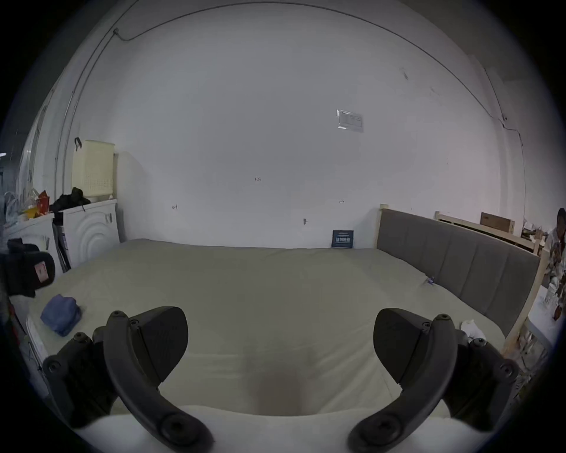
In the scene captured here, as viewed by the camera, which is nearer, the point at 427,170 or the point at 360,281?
the point at 360,281

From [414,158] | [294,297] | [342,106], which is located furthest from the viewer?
[414,158]

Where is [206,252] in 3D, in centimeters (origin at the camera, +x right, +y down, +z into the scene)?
(-48.4, 16.0, 98.0)

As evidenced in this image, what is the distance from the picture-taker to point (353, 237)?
49.04 inches

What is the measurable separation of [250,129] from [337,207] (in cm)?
84.3

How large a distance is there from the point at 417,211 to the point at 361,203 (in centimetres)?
68.1

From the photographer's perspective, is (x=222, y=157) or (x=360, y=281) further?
(x=222, y=157)

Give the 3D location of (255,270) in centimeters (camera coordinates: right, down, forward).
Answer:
(-13.7, 21.1, 79.5)

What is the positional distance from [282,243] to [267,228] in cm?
15.7

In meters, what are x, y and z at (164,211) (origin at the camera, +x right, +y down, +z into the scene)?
(-0.923, -0.119, 1.091)

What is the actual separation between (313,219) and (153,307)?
1076mm

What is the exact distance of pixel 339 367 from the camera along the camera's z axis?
0.295 metres

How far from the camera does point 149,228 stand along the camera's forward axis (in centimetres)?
110.4

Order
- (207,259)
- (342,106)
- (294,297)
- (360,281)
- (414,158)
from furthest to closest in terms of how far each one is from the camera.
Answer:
(414,158) > (342,106) > (207,259) > (360,281) > (294,297)

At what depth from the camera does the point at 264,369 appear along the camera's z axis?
293 millimetres

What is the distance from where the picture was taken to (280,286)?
2.173 feet

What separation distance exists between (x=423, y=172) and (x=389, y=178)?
1.592 ft

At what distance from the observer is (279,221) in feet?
3.858

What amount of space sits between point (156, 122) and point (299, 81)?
3.933ft

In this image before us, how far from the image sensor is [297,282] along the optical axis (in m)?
0.698

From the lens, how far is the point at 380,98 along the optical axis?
40.33 inches

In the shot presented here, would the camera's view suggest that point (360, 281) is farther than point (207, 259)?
No

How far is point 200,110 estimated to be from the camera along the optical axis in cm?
96.1
